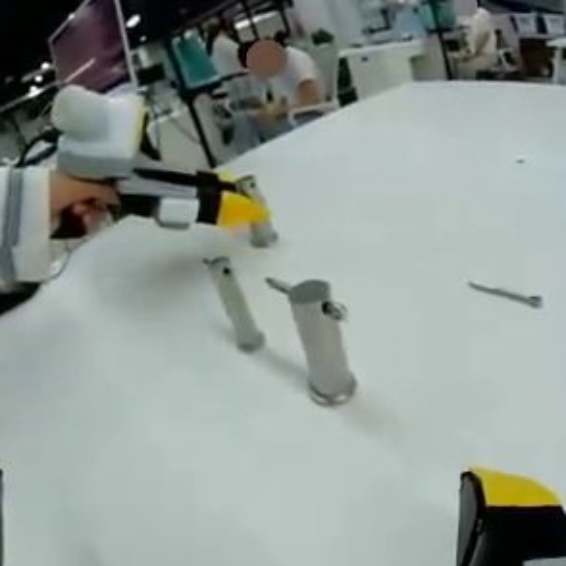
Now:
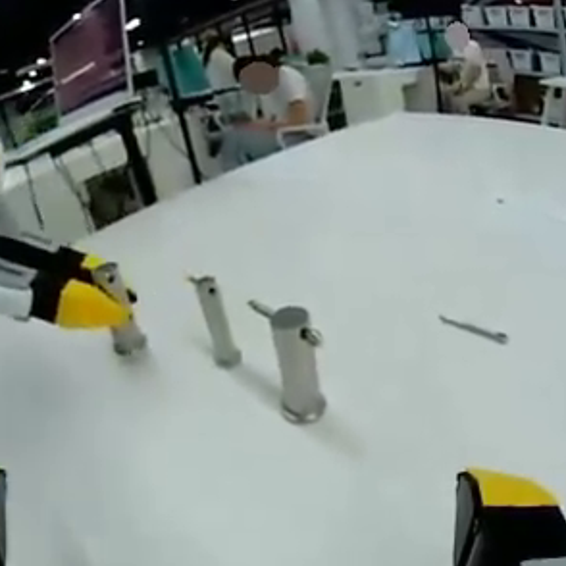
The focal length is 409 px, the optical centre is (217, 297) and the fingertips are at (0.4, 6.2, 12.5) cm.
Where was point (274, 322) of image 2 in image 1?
[293, 298]
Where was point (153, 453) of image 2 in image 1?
[177, 444]
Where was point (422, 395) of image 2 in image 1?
[454, 367]
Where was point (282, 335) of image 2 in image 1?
[302, 312]
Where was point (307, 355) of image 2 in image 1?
[331, 331]
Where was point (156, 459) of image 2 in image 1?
[181, 450]
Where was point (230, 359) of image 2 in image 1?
[252, 342]
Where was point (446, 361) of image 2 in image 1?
[476, 329]
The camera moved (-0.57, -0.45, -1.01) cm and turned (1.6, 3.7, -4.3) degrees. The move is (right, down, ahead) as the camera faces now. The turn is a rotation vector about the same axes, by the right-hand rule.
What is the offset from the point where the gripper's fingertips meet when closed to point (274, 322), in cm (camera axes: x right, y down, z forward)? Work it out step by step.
Match in image 1: (293, 298)
Lens distortion: small
Without the rotation = (293, 298) rotated by (-1.6, -3.7, 4.3) degrees = (265, 314)
Shift in x = 265 - 274 = -9 px, too small to triangulate
Depth by eye ~ 19.4 cm
Right of the camera = (x - centre x) * depth / focal length = (274 - 217) * 19.4 / 409 = 2.7 cm
Down from the camera = (y - centre y) * depth / focal length = (322 - 297) * 19.4 / 409 = 1.2 cm
Offset = (right, down, depth) - fingertips = (2.7, 1.2, 19.4) - (0.4, 6.2, 12.5) = (2.3, -5.0, 6.9) cm
Is that point where the fingertips would close? no
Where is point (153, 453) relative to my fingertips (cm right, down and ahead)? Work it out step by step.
Match in image 1: (177, 444)
Lens distortion: too large to triangulate
Depth by eye ~ 22.2 cm
Right of the camera ~ -3.7 cm
Down from the camera ~ 9.0 cm
Offset = (right, down, depth) - fingertips = (-3.7, 9.0, 22.2) - (0.4, 6.2, 12.5) = (-4.1, 2.8, 9.7) cm
Is that point where the fingertips would close? no
